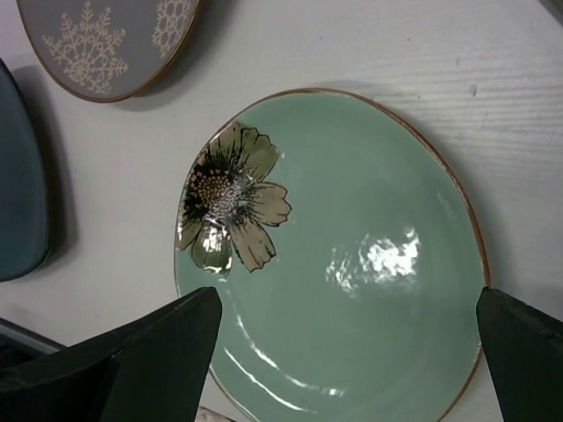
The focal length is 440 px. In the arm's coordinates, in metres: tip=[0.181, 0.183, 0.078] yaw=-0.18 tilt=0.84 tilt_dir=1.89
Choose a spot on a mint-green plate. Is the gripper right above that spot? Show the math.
Mint-green plate: at (329, 223)
Where the gripper would land: (423, 259)
Offset right in the picture ~ -0.054 m
Offset up in the picture ~ 0.016 m
Picture right, in the arm's axes = (cos(yaw), sin(yaw)) = (cos(-0.18), sin(-0.18)) = (0.984, -0.179)
Picture up, in the arm's axes = (-sin(yaw), cos(yaw)) = (0.179, 0.984)
Move = offset right * picture right + offset up * picture up = -0.054 * (0.984, -0.179) + 0.016 * (0.179, 0.984) = (-0.050, 0.025) m
Target = tip + move = (0.181, 0.183) + (-0.050, 0.025) = (0.131, 0.208) m
Length of the move = sqrt((-0.050)**2 + 0.025**2) = 0.056 m
Lined up (within 0.02 m)? 0.056 >= 0.02, so no
